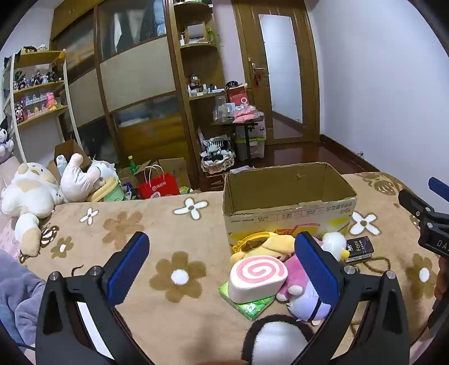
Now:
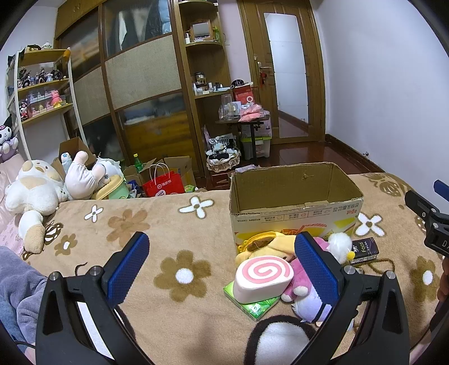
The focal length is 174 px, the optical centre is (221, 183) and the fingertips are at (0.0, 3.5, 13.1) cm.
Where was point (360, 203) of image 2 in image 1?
[353, 202]
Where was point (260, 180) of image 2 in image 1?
[254, 181]
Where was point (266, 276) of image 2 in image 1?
[261, 275]
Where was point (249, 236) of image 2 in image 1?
[243, 236]
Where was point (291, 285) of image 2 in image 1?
[286, 285]
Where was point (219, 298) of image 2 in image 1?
[214, 298]
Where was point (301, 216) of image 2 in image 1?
[294, 216]
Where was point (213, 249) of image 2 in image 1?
[207, 250]
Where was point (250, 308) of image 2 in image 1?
[245, 308]
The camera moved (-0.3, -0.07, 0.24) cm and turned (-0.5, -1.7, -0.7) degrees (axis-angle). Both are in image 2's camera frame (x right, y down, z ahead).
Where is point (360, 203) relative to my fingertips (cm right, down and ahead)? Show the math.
In image 1: (353, 202)
Lens distortion: too large to triangulate
Depth ≈ 22.6 cm
Right of the camera ≈ 23.7 cm
Down from the camera ≈ 3.5 cm
Offset = (right, down, depth) - fingertips = (23.7, 3.5, 22.6) - (0.0, 3.5, 13.1) = (23.7, 0.0, 9.5) cm
Would closing now pinch that exact spot? no
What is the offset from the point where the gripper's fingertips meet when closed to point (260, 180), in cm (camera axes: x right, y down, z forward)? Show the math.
In image 1: (254, 181)
Lens distortion: small
With the camera's turn undone = (254, 181) rotated by (0.5, 1.7, 0.7) degrees = (259, 180)
Disparity in x = 259 - 260 = -1 px, too small to triangulate
Depth ≈ 37.8 cm
Right of the camera = (x - centre x) · depth / focal length = (260 - 221) · 37.8 / 174 = 8.5 cm
Down from the camera = (y - centre y) · depth / focal length = (180 - 183) · 37.8 / 174 = -0.7 cm
Offset = (right, down, depth) - fingertips = (8.5, -0.7, 37.8) - (0.0, 3.5, 13.1) = (8.5, -4.2, 24.7) cm
Would closing now pinch that exact spot? no
